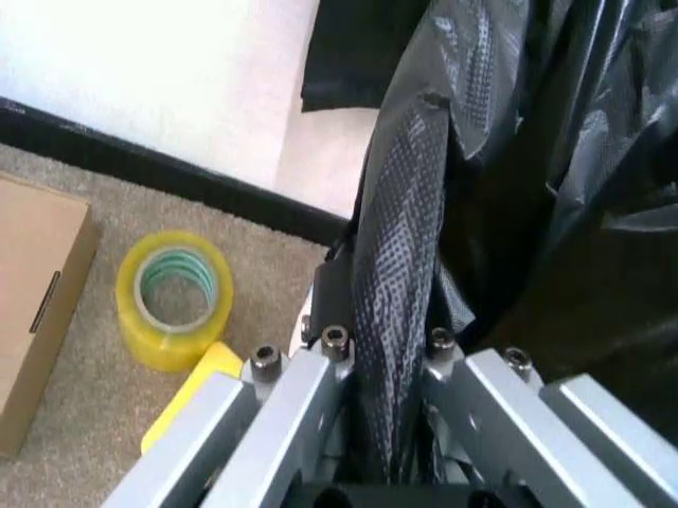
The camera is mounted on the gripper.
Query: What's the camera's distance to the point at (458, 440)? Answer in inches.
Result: Close to 3.4 in.
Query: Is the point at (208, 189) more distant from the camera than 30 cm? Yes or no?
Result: Yes
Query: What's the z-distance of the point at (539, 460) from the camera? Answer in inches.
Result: Looks like 2.3 in.
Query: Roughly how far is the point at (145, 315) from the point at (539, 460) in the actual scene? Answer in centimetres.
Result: About 38.2 cm apart.
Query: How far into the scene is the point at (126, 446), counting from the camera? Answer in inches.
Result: Somewhere near 13.1 in.
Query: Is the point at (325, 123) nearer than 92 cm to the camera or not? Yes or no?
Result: Yes
